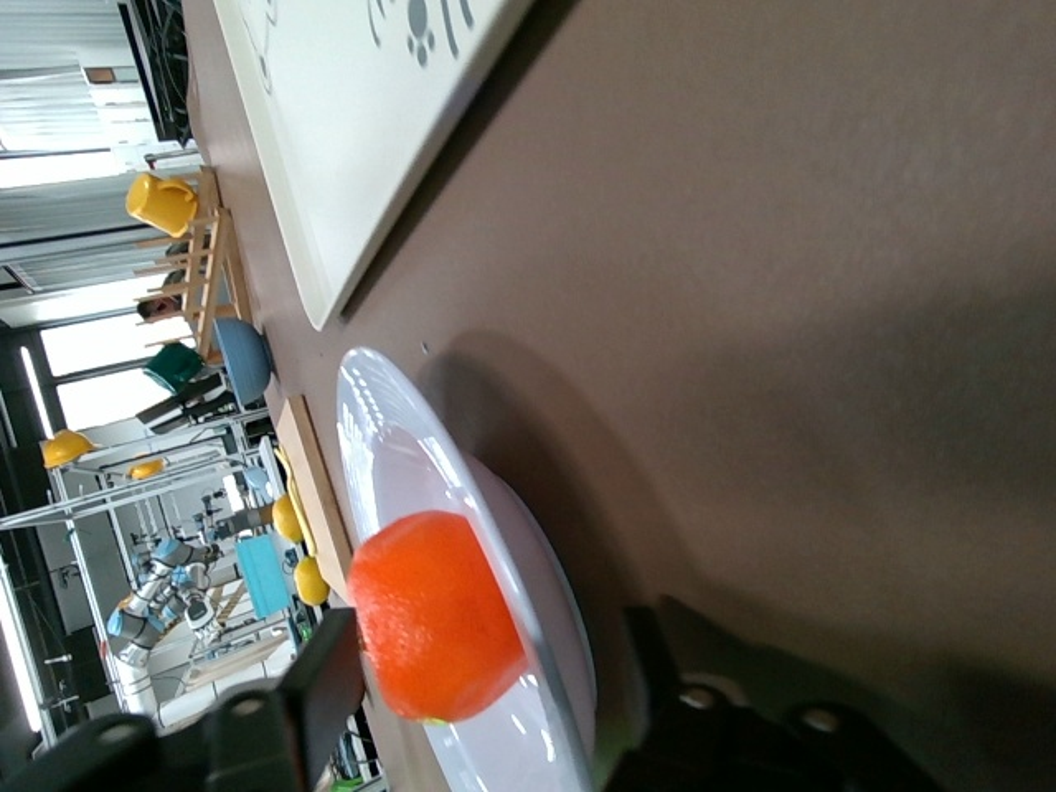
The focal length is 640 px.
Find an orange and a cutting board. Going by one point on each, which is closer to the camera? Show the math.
Orange: at (441, 644), depth ≈ 19.6 cm
Cutting board: at (294, 429), depth ≈ 74.6 cm
Comparison: 19.6 < 74.6
Closer: orange
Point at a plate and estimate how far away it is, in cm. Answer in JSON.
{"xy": [530, 741], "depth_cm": 23.6}
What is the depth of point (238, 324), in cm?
93.0
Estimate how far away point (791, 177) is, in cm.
10.0
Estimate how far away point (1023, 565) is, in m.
0.084
